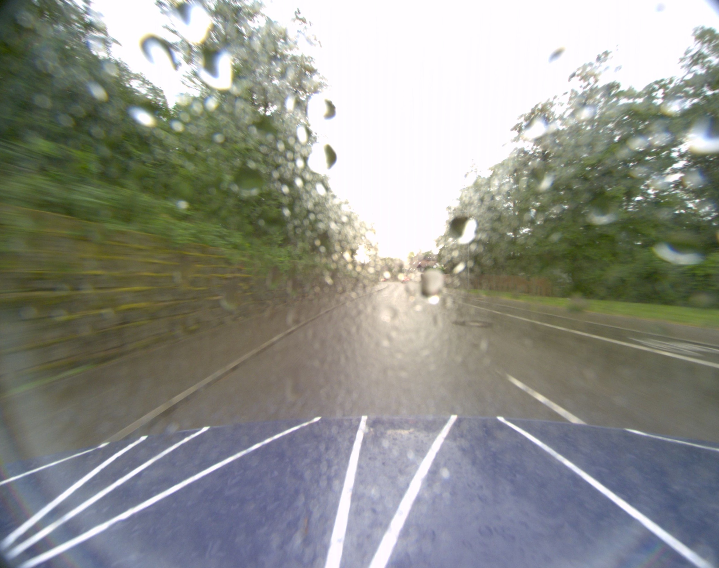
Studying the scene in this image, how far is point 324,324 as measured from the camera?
995 cm

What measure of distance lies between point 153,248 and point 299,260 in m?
12.8

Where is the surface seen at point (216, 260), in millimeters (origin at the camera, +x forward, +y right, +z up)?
(9456, -5042, 843)

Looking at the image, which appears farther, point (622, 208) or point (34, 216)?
point (622, 208)

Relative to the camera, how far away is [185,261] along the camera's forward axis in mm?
7881

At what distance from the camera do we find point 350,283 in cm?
2939

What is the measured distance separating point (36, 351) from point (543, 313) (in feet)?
52.4

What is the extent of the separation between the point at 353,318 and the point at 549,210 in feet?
53.0

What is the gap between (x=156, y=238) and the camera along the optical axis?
7.09 m

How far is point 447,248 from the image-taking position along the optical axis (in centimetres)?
3809

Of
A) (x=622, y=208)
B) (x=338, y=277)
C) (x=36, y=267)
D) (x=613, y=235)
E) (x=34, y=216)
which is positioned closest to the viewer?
(x=36, y=267)

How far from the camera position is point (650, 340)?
6871mm

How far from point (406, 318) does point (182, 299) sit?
821 cm

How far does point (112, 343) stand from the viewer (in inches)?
201

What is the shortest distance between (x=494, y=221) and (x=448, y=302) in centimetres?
1967

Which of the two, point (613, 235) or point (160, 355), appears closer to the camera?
point (160, 355)

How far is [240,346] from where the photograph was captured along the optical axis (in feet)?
21.5

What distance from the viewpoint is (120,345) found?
5300 millimetres

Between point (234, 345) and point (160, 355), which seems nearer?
point (160, 355)

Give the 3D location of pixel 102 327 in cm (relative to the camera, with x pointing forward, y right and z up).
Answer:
(496, -472, -81)

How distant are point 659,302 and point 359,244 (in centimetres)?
5122

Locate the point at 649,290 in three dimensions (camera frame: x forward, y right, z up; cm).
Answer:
(1276, 1436, -32)

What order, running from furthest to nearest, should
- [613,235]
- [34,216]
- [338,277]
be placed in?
[338,277]
[613,235]
[34,216]
